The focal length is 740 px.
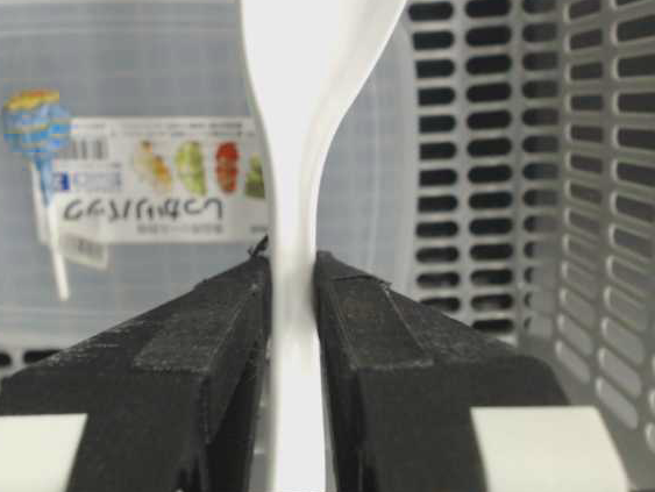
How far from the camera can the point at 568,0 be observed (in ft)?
1.157

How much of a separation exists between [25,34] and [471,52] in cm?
21.6

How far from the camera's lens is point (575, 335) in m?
0.386

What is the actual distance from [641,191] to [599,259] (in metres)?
0.048

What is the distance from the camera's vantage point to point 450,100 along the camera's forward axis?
0.393 m

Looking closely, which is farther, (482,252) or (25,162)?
(482,252)

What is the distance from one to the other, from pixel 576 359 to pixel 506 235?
74 mm

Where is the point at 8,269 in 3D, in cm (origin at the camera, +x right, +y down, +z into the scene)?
(-13.8, 1.0, 31.7)

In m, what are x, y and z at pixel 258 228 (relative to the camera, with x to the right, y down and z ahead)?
(-0.029, -0.007, 0.317)

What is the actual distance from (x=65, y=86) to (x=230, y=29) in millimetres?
72

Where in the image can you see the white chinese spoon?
(310, 71)

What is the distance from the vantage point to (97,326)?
0.325 m

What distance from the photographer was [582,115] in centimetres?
35.6

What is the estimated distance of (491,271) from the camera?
416 millimetres

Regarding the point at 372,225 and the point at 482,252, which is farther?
the point at 482,252

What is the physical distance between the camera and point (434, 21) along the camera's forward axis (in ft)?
1.242

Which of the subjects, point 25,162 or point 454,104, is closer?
point 25,162

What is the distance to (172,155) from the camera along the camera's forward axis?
0.309 metres
